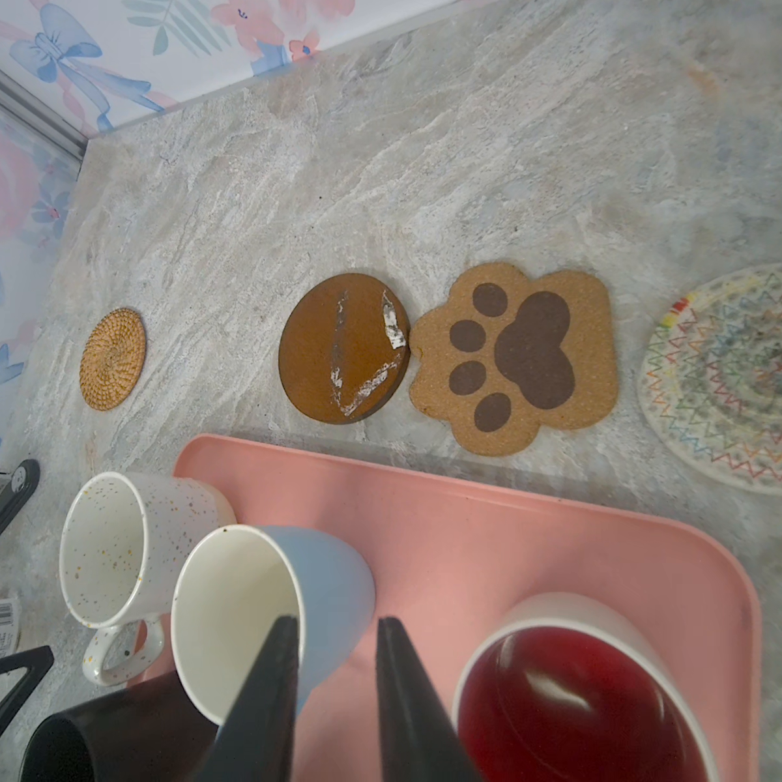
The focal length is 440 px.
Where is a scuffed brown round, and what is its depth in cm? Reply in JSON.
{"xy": [343, 349], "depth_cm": 33.7}
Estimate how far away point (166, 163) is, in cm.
53.4
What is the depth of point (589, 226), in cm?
27.7
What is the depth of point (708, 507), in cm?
21.9
